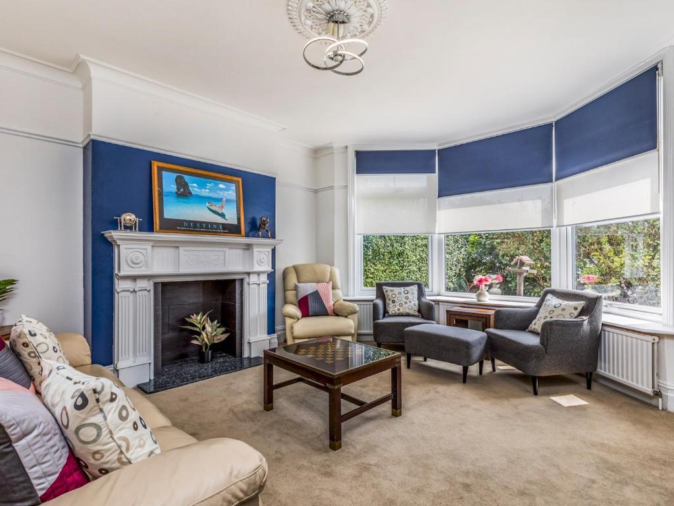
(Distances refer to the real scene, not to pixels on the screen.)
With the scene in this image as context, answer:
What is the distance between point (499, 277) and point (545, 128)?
72.8 inches

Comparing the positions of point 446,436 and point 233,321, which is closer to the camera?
point 446,436

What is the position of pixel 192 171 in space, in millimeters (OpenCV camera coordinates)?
(-1535, -864, 3854)

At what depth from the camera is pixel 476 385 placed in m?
3.34

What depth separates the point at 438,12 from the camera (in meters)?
2.46

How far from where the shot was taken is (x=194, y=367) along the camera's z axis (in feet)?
12.5

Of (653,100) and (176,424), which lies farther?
(653,100)

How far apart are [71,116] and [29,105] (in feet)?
0.95

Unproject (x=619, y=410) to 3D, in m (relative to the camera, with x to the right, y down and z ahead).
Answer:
(2.18, 1.22, 2.80)

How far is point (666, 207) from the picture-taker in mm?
2898

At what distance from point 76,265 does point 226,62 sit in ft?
7.42

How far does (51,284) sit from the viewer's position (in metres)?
3.16

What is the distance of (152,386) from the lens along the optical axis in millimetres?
3273

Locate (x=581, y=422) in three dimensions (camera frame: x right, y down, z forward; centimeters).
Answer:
(176, 122, 260)

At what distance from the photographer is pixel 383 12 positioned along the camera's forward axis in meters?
2.39

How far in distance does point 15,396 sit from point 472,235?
4879mm

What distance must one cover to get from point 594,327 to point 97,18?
4.61 m

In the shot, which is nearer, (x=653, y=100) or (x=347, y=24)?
(x=347, y=24)

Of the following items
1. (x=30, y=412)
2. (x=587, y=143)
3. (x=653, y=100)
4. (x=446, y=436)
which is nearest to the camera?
(x=30, y=412)

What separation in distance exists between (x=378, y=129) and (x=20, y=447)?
4542 millimetres

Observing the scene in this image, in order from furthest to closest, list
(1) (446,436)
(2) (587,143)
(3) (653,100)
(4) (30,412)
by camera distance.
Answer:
1. (2) (587,143)
2. (3) (653,100)
3. (1) (446,436)
4. (4) (30,412)

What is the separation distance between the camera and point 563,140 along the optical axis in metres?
4.05

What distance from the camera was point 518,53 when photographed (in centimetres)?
295
